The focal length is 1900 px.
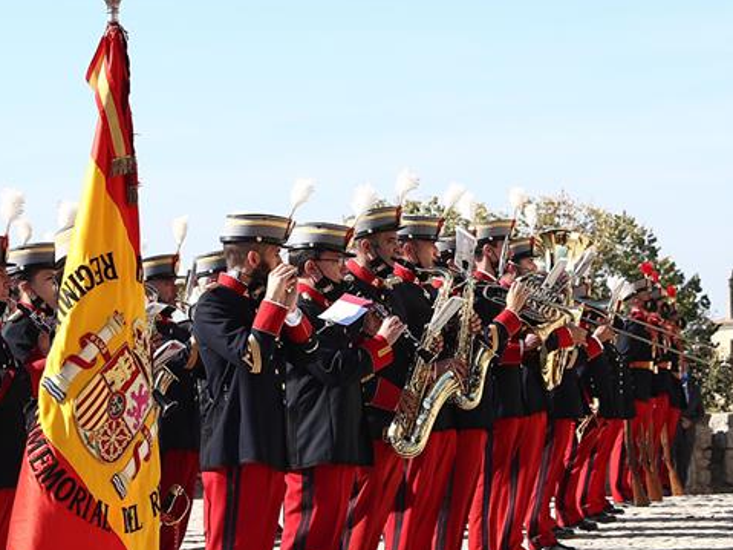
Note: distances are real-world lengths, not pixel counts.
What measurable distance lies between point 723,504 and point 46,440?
17.6 meters

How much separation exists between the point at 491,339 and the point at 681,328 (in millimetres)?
16512

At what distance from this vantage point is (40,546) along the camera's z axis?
22.8ft

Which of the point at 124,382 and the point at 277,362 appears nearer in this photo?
the point at 124,382

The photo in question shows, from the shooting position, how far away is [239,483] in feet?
30.3

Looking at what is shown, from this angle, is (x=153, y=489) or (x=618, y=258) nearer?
(x=153, y=489)

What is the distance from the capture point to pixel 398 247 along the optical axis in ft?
40.4

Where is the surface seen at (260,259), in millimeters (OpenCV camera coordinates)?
(-537, -77, 9694)

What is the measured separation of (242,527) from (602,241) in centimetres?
2021

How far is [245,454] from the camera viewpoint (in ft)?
29.9

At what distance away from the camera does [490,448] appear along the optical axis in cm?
1386

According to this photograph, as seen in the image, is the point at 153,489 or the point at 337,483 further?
the point at 337,483

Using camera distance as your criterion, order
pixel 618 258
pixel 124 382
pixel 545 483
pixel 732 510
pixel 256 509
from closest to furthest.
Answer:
pixel 124 382 → pixel 256 509 → pixel 545 483 → pixel 732 510 → pixel 618 258

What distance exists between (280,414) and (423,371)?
266 centimetres

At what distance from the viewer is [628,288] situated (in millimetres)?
20385

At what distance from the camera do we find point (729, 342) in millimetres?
76122

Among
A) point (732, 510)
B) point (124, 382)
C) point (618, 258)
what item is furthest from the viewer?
point (618, 258)

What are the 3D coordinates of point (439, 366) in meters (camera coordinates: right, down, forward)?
(0.46, 0.58, 11.98)

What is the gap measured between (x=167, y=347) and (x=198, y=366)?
1468 mm

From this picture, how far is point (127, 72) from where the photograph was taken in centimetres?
753

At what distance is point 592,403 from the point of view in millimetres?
20141

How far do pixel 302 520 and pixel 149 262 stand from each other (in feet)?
12.4

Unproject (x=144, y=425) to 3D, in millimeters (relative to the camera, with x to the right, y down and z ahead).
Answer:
(-849, 574, 7278)
